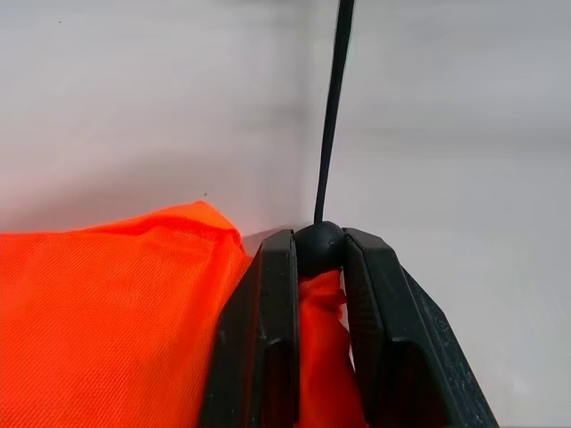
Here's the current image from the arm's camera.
Along the camera's viewing axis, the spot at (45,316) is 8.1 centimetres out.
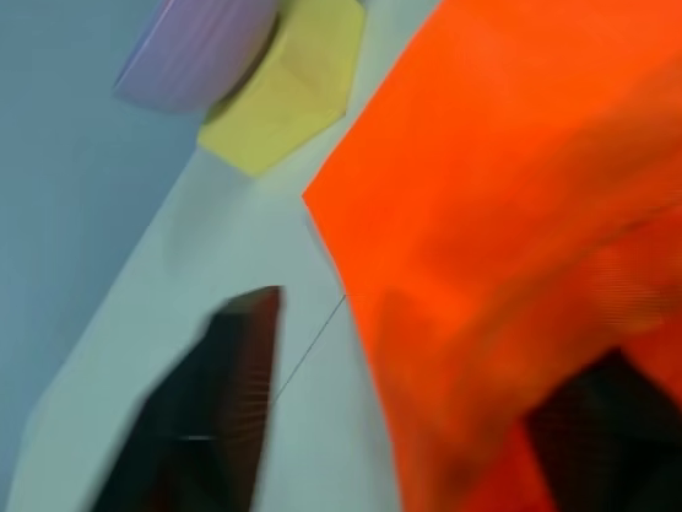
Along the camera's viewing axis, the spot at (438,217) is 16.4 centimetres out.
